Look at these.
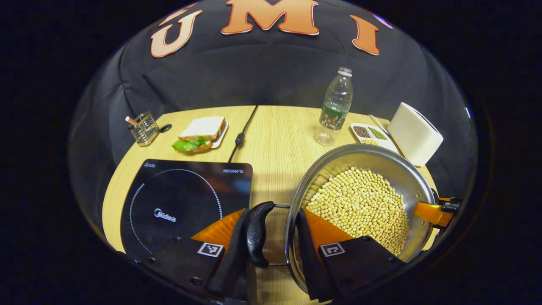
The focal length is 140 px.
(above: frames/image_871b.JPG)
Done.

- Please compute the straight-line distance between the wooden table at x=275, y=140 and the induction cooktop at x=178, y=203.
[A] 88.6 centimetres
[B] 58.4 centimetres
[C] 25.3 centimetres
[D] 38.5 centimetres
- [C] 25.3 centimetres
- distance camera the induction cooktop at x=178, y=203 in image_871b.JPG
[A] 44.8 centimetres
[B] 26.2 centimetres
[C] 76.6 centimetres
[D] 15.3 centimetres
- [D] 15.3 centimetres
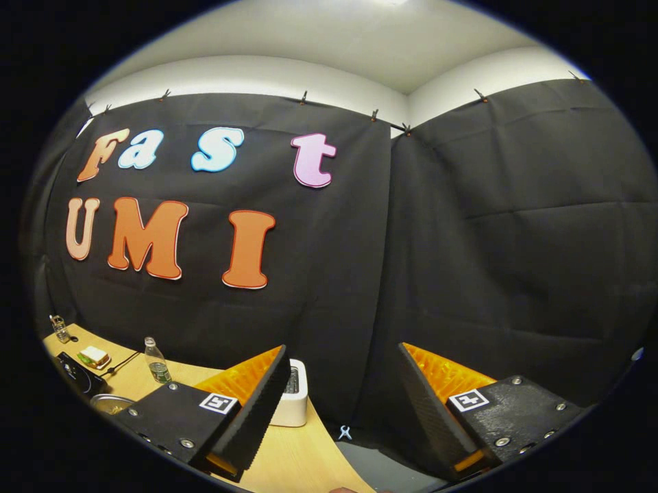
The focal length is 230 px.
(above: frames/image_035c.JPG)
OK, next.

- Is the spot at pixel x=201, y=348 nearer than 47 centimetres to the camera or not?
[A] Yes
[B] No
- [B] No
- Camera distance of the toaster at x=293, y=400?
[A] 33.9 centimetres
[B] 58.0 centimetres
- [A] 33.9 centimetres
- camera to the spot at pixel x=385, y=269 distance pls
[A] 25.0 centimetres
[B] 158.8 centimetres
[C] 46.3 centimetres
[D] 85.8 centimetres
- [D] 85.8 centimetres
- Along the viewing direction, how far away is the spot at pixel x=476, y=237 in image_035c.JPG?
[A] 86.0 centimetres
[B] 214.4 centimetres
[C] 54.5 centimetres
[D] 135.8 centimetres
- [C] 54.5 centimetres
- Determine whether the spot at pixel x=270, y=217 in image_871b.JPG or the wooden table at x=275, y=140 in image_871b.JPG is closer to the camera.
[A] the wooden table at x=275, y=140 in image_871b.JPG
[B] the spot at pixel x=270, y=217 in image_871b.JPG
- [B] the spot at pixel x=270, y=217 in image_871b.JPG
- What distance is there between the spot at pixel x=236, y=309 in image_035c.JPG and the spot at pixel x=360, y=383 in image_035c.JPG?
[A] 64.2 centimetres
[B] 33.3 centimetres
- [A] 64.2 centimetres
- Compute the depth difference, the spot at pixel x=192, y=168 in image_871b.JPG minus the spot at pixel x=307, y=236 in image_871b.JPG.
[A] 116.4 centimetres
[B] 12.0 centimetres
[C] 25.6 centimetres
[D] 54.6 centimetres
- [B] 12.0 centimetres
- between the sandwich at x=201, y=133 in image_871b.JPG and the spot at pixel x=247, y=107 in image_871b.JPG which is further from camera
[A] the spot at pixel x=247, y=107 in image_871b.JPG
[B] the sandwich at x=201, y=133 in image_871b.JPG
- [A] the spot at pixel x=247, y=107 in image_871b.JPG
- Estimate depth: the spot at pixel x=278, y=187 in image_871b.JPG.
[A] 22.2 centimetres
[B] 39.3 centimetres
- [A] 22.2 centimetres
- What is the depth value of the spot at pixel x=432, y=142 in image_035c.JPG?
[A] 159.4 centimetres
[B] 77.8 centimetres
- [B] 77.8 centimetres
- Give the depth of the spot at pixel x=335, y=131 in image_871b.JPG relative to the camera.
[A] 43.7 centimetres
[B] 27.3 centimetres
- [B] 27.3 centimetres
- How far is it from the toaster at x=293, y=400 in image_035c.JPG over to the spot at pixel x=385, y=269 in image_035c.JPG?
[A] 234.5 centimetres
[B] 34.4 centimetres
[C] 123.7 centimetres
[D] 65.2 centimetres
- [D] 65.2 centimetres
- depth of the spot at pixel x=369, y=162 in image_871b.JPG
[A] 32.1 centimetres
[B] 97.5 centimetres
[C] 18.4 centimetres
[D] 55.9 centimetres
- [C] 18.4 centimetres
